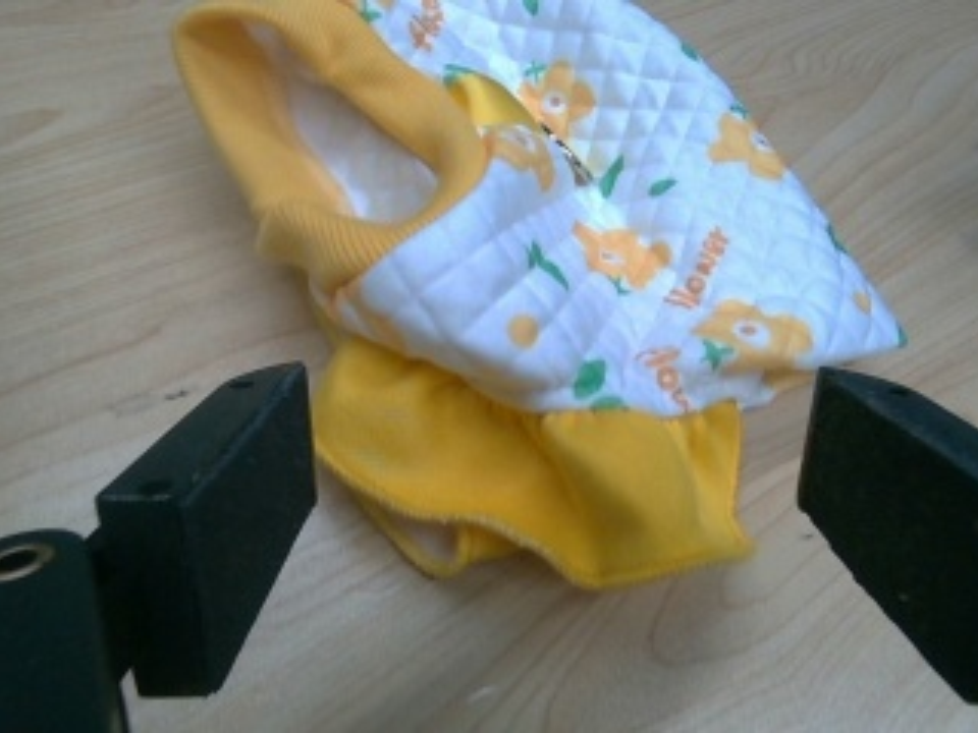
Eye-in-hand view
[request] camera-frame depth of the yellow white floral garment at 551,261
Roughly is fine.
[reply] 147 mm
